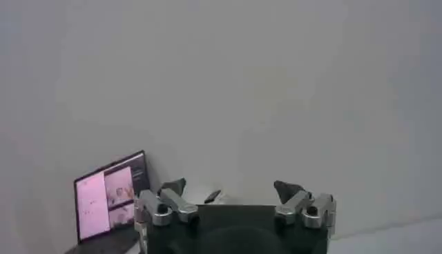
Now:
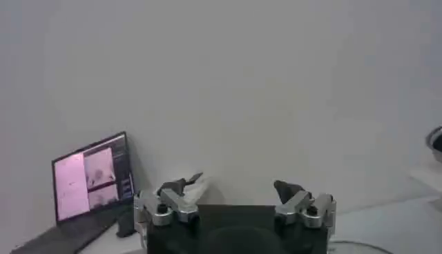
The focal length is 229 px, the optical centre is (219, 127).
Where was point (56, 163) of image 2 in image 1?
[77, 183]
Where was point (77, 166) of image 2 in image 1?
[97, 185]
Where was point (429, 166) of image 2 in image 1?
out of view
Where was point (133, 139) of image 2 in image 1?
[152, 157]
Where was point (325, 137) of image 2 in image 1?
[346, 151]
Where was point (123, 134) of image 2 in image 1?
[142, 153]
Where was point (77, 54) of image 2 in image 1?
[98, 78]
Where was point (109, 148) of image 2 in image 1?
[128, 167]
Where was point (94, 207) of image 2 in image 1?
[114, 226]
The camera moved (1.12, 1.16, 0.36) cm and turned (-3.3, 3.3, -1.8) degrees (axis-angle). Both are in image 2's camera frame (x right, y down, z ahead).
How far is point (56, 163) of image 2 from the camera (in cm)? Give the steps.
Match in image 1: (77, 183)
Lens distortion: small
Corrected for the turn = (77, 183) rotated by (3.3, -3.3, 1.8) degrees = (58, 166)
Shift in y = 166 − 163 = 3 px, too small to triangulate
Depth by eye ≈ 92.2 cm
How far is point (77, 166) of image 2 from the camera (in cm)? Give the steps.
Match in image 1: (97, 185)
Lens distortion: small
Corrected for the turn = (97, 185) rotated by (3.3, -3.3, 1.8) degrees = (80, 169)
Shift in x = 80 − 77 = 3 px, too small to triangulate
Depth by eye ≈ 87.9 cm
